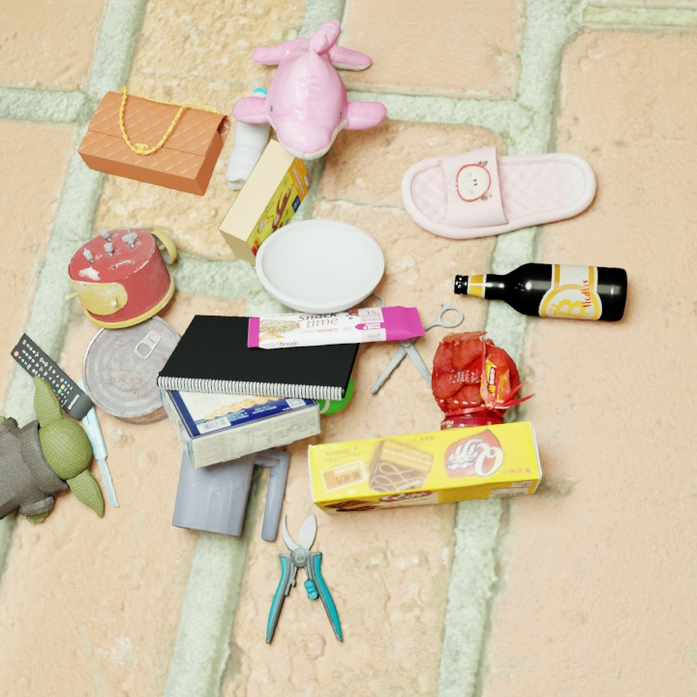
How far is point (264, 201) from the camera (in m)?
1.056
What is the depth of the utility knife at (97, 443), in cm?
108.0
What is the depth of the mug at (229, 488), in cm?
100.2
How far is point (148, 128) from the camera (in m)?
1.128
